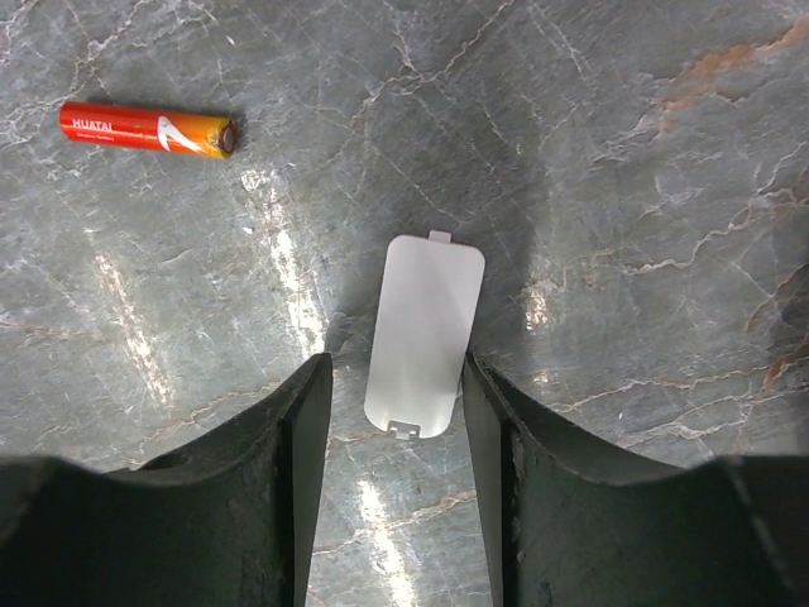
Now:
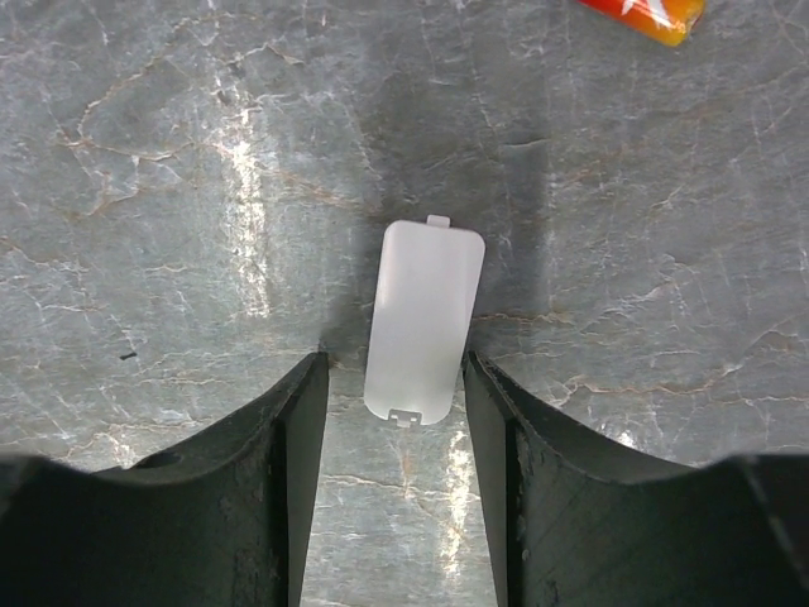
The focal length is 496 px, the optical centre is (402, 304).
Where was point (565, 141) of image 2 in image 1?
[203, 246]
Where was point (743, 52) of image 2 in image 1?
[300, 140]
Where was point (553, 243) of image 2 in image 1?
[239, 327]
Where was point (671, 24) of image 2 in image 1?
[204, 147]
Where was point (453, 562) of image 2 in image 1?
out of view
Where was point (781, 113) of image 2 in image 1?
[360, 175]
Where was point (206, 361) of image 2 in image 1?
hidden
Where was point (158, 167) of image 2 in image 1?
out of view
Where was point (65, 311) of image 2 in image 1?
out of view
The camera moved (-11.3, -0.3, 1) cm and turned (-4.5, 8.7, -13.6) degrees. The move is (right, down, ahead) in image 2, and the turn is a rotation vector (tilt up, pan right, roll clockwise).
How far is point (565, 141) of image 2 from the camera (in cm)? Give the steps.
In image 1: (203, 246)
Lens distortion: small
Corrected for the turn = (203, 246) rotated by (4.5, -8.7, 13.6) degrees = (132, 141)
Parallax in x = 132 − 565 = -433 px
Pixels from centre = 132 − 402 = -270 px
Depth = (focal length × move right − pixels from centre × move ahead) / parallax = (496 × (-11.3) − (-270) × 1) / (-433) = (-5604.8 − (-270)) / (-433) = -5334.8 / (-433) = 12.3 cm
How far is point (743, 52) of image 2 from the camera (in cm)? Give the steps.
In image 1: (300, 140)
Lens distortion: small
Corrected for the turn = (300, 140) rotated by (4.5, -8.7, 13.6) degrees = (265, 58)
Parallax in x = 265 − 743 = -478 px
Pixels from centre = 265 − 402 = -137 px
Depth = (focal length × move right − pixels from centre × move ahead) / parallax = (496 × (-11.3) − (-137) × 1) / (-478) = (-5604.8 − (-137)) / (-478) = -5467.8 / (-478) = 11.4 cm
